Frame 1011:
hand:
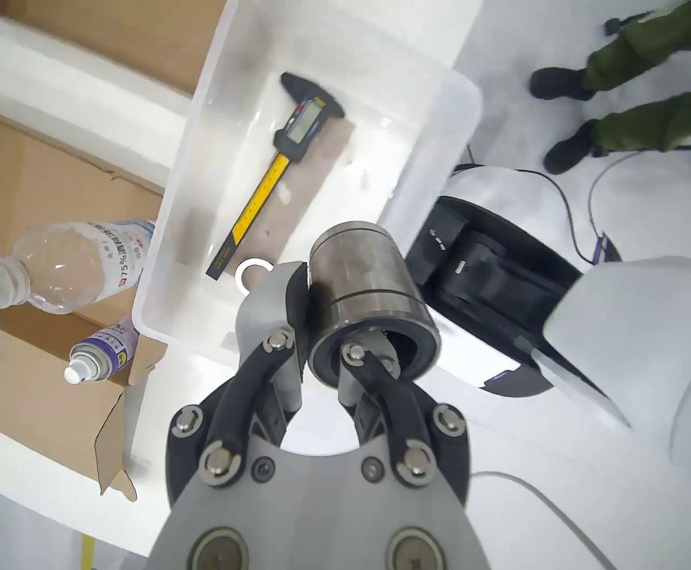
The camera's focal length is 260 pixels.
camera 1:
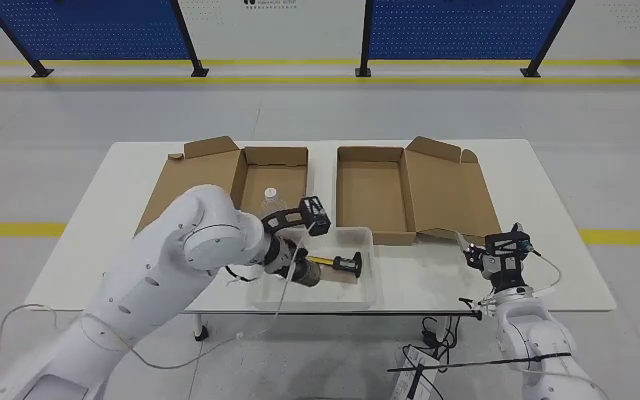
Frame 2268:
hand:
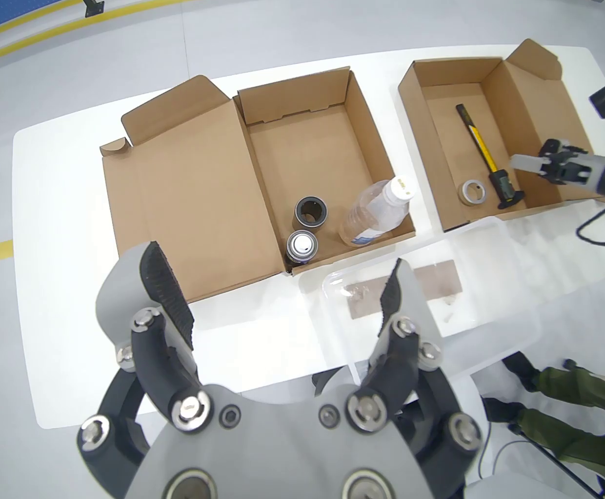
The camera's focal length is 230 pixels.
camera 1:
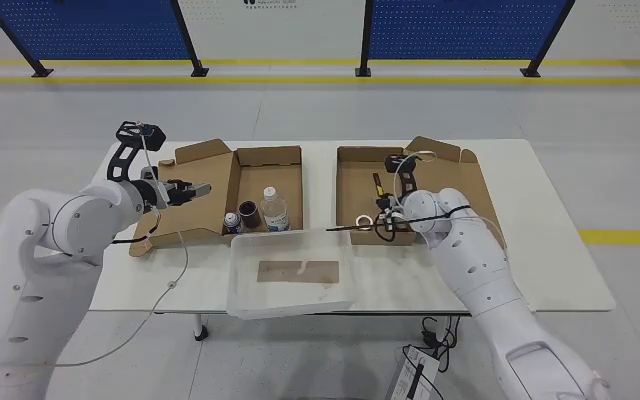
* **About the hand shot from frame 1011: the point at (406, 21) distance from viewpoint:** 24.6 centimeters
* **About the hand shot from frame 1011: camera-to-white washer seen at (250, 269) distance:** 31.1 centimeters
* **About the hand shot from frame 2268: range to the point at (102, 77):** 127.5 centimeters
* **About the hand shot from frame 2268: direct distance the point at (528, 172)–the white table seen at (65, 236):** 90.4 centimeters
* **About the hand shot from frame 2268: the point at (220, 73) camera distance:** 133.9 centimeters
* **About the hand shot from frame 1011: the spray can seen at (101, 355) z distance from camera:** 24.1 centimeters
